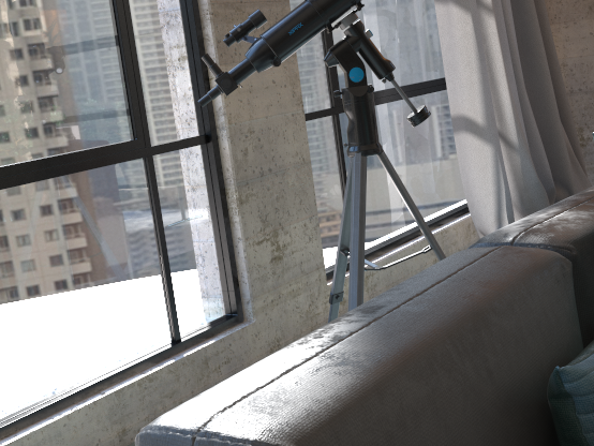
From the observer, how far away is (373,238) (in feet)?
13.3

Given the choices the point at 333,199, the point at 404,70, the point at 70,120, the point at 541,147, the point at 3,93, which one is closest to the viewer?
the point at 3,93

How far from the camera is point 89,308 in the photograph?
9.05 feet

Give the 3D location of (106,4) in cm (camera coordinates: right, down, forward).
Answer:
(-57, -65, 282)

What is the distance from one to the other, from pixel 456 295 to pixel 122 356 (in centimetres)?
178

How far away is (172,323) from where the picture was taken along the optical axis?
9.95 ft

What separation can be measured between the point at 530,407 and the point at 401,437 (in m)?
0.30

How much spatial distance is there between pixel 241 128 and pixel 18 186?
893 mm

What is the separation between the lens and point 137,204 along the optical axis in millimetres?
2918

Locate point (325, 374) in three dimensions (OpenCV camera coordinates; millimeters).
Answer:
(31, 162, 1027)

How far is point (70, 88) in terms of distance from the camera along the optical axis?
2705 millimetres

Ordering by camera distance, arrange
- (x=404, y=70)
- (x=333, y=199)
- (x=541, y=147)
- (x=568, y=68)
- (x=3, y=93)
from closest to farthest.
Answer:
(x=3, y=93) < (x=333, y=199) < (x=404, y=70) < (x=541, y=147) < (x=568, y=68)

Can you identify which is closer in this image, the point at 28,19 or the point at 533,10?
the point at 28,19

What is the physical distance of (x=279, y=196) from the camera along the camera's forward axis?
3.39 metres

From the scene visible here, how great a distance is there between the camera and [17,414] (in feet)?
8.38

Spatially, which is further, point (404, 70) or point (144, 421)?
point (404, 70)

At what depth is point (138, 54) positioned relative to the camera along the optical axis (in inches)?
115

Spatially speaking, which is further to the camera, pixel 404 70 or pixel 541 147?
pixel 541 147

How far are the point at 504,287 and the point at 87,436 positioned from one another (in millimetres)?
1674

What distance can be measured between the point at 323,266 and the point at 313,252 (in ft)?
0.27

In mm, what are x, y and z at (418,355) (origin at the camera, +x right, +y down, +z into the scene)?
(139, 151, 1093)

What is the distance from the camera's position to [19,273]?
2.56m

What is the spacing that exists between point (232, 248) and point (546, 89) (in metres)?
2.20
